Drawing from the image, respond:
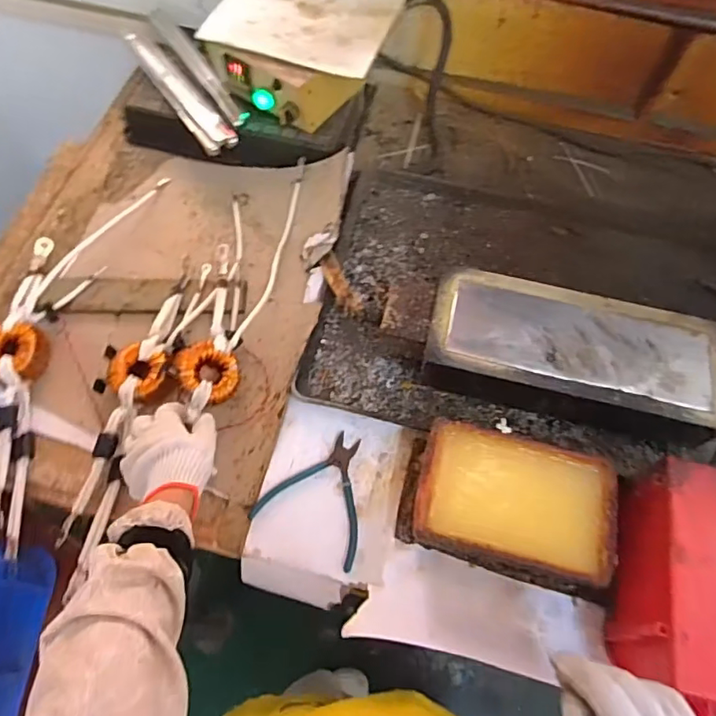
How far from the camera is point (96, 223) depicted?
821 mm

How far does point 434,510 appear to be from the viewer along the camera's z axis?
0.562m

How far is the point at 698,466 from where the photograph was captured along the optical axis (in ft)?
1.759

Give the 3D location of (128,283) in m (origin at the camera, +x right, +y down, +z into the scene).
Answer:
(-0.322, -0.104, 0.770)

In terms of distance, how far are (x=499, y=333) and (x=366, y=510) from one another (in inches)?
10.04

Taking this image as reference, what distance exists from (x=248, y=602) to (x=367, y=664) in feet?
1.038

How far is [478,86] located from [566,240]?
1.059 ft

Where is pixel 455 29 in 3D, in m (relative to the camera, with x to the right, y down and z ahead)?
(0.153, -0.516, 0.862)

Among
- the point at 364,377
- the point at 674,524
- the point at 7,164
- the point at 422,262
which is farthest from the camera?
the point at 7,164

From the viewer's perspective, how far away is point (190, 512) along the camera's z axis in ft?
1.694

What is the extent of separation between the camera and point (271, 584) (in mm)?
606

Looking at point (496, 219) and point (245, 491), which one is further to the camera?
point (496, 219)

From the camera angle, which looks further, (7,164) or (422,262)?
(7,164)

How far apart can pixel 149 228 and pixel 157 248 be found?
42 mm

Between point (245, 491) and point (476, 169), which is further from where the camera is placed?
point (476, 169)

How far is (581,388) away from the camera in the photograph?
0.612m

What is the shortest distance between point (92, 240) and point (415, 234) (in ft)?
1.550

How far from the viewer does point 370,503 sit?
62.8cm

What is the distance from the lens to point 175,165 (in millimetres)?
889

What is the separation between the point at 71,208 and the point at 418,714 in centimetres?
81.9

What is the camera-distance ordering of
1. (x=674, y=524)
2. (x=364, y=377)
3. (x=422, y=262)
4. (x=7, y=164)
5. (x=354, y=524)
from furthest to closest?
1. (x=7, y=164)
2. (x=422, y=262)
3. (x=364, y=377)
4. (x=354, y=524)
5. (x=674, y=524)

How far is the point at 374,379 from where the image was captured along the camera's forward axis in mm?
698

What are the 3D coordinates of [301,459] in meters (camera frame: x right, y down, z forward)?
(-0.067, 0.121, 0.651)
